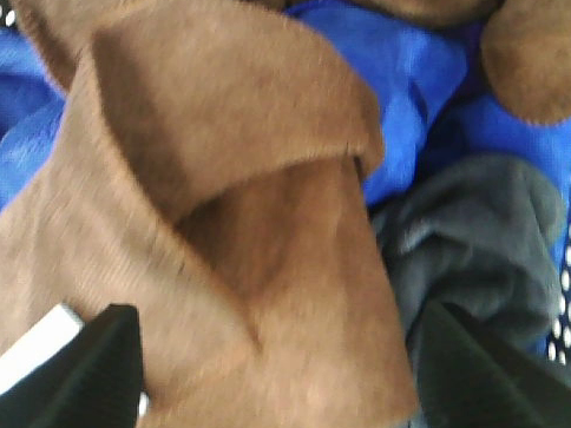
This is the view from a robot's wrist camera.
Question: distance from camera to pixel (172,175)?
Answer: 160 mm

Question: Estimate the distance that separates pixel (362,323) and pixel (483,210).
Answer: 68 mm

Question: Say which is nearer to the lens: pixel (172,218) or pixel (414,94).
Answer: pixel (172,218)

Question: distance camera pixel (483,210)
Answer: 216 mm

